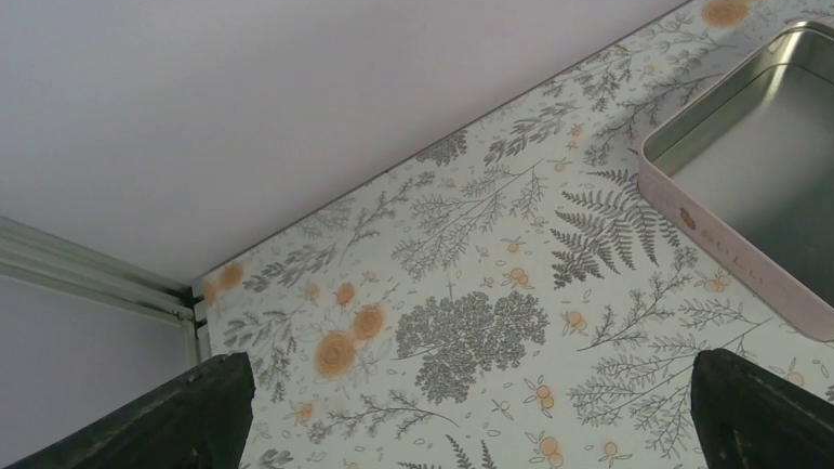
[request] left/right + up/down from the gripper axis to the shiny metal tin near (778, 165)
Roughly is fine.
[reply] 0.25 meters to the right, then 0.06 meters down
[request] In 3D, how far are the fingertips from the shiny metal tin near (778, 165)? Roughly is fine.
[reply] 0.39 meters
